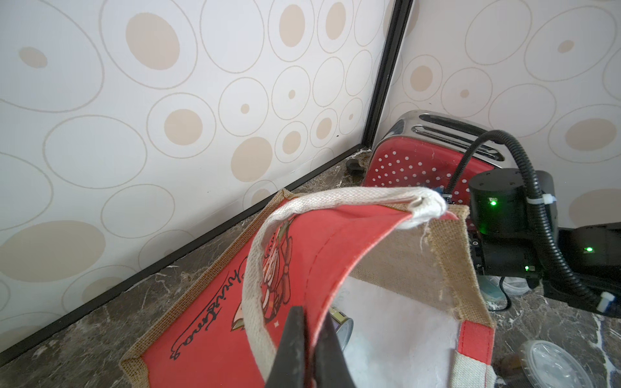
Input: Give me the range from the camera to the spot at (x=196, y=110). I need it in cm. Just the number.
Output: 35.4
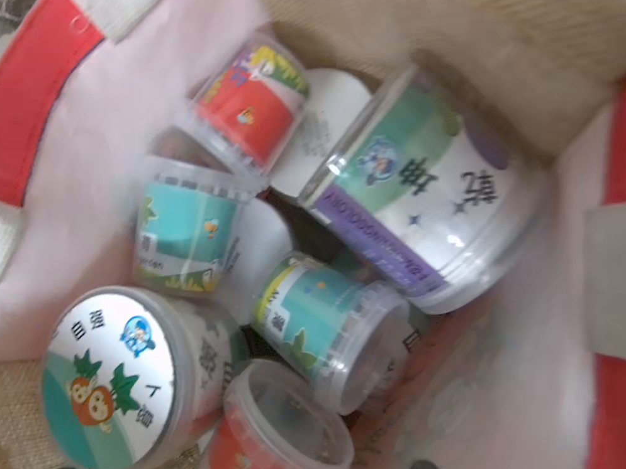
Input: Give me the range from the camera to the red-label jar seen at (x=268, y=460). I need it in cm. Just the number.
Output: 18.2
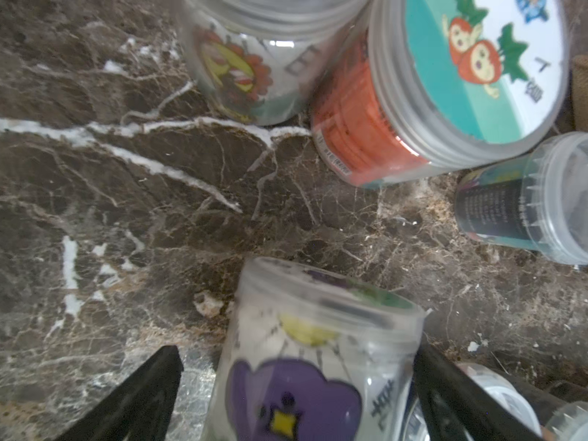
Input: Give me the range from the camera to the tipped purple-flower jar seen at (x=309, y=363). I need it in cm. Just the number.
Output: 7.2
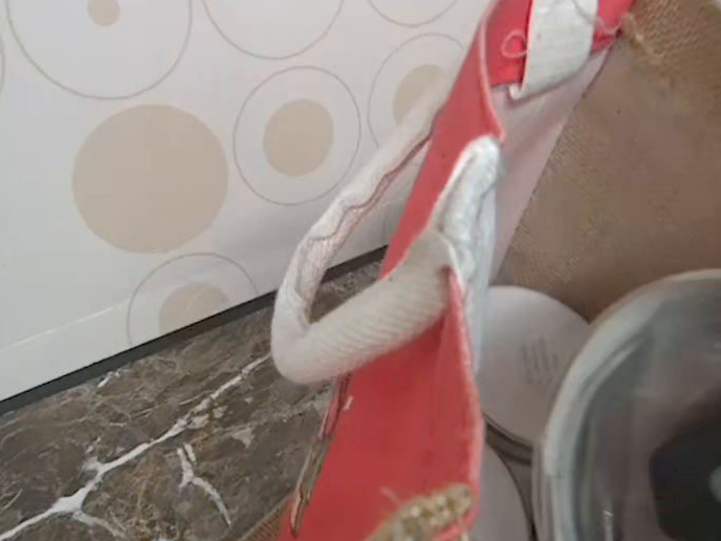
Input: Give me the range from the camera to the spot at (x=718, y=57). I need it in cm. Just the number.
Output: 19.7
